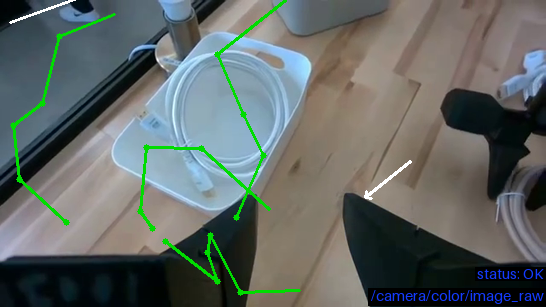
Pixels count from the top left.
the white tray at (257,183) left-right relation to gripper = left
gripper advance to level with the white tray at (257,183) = 14.5 centimetres
